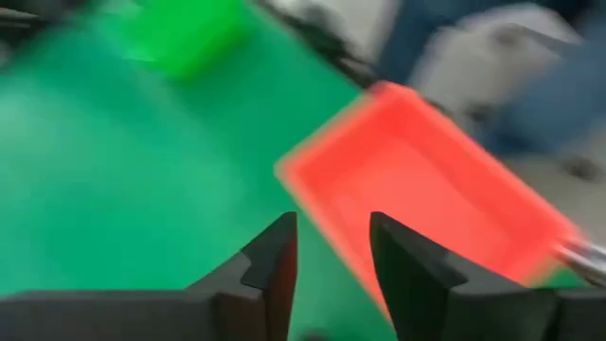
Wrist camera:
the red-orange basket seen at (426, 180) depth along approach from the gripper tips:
14.9 cm
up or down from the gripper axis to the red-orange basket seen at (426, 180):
down
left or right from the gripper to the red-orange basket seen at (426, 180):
right
